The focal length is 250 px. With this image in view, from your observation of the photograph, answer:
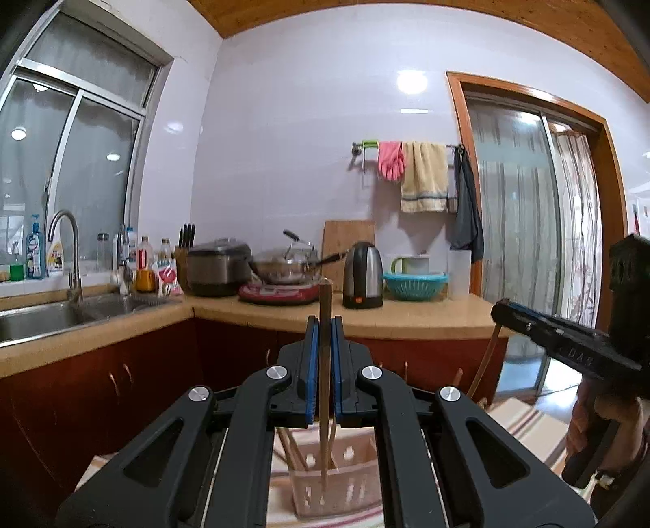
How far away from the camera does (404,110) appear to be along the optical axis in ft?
3.787

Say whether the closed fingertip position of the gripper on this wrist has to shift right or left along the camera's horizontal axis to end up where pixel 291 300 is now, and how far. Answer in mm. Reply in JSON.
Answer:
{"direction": "left", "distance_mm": 122}

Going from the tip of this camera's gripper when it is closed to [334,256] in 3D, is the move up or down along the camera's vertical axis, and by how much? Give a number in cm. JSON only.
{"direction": "up", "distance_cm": 5.7}

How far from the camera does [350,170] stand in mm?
1246

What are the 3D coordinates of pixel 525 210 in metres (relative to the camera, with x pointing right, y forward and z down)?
(1.323, 1.241, -0.346)

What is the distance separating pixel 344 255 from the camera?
0.848 metres

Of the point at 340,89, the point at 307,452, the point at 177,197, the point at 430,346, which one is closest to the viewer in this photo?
the point at 307,452

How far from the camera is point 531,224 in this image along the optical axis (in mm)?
1238

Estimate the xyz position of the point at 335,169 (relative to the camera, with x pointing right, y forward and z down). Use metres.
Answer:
(0.052, 1.265, -0.492)

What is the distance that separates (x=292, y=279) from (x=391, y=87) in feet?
3.971

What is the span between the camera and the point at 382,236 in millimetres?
1223

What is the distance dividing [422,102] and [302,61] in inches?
33.40

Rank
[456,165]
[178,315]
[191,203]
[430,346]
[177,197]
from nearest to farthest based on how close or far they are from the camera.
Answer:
[430,346]
[178,315]
[456,165]
[177,197]
[191,203]

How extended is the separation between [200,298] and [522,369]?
205.7 cm

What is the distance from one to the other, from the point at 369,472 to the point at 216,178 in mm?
1651

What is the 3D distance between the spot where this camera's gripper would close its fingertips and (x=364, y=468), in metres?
0.236

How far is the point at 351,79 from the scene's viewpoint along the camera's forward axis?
3.979 ft

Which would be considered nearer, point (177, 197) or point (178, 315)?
point (178, 315)

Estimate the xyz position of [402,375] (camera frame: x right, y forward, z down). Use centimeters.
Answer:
(22.8, 66.5, 33.6)

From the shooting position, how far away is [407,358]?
0.661 metres

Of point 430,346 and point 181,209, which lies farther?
point 181,209

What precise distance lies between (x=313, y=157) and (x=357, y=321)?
0.958m

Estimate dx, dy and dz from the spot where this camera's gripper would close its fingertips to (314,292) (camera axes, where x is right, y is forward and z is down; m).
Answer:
(-0.043, 0.840, 0.080)

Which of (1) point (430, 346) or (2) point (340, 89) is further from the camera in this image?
(2) point (340, 89)

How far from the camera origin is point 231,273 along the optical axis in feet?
3.303

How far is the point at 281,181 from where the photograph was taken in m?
1.342

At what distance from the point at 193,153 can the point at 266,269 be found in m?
1.173
